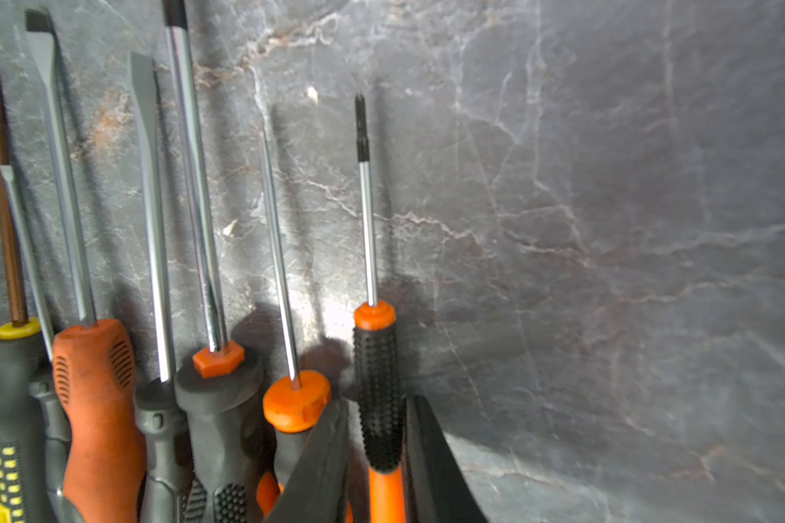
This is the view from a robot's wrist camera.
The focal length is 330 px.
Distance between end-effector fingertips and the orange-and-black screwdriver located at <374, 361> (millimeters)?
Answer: 23 mm
